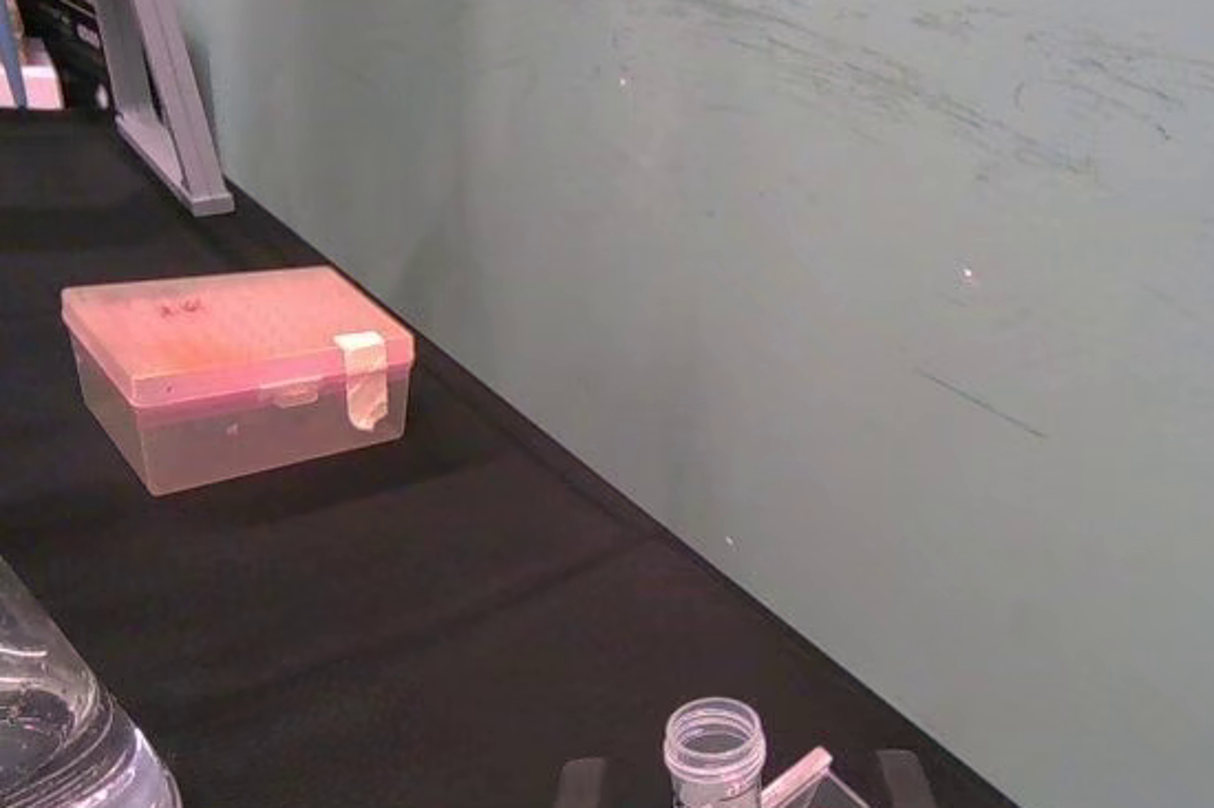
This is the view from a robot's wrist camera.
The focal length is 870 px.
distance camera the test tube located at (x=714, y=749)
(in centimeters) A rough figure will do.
Roughly 16 centimeters from the viewpoint.
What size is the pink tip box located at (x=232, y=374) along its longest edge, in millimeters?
Somewhere around 136 millimeters.
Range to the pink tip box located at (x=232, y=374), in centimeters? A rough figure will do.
34 centimeters.
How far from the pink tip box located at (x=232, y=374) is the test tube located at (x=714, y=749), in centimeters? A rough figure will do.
The distance is about 27 centimeters.
